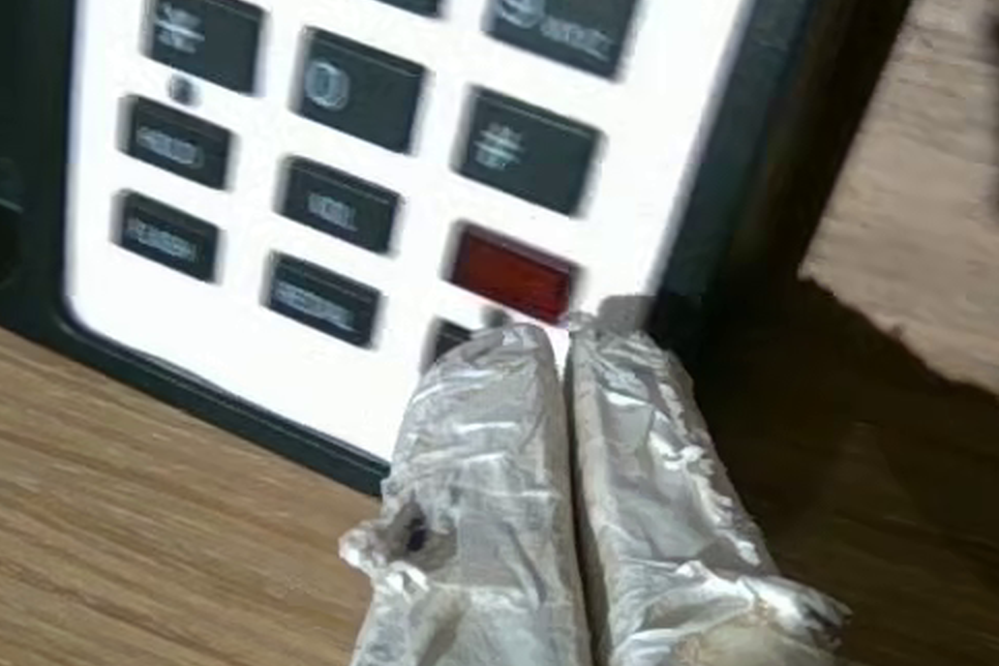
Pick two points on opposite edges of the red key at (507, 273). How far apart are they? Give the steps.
True size ≈ 1.3 cm
Edges: (456, 253), (570, 297)
Size in the image = √((570 - 456)² + (297 - 253)²) = 122 px
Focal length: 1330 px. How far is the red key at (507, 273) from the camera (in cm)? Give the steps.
Distance from the camera = focal length · true size / size in the image = 1330 · 1.3 / 122 = 14.2 cm
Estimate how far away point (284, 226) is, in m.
0.150
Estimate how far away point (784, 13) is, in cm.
12.1
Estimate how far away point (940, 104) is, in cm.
14.9
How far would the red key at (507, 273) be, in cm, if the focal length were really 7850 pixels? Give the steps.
Distance from the camera = focal length · true size / size in the image = 7850 · 1.3 / 122 = 83.6 cm
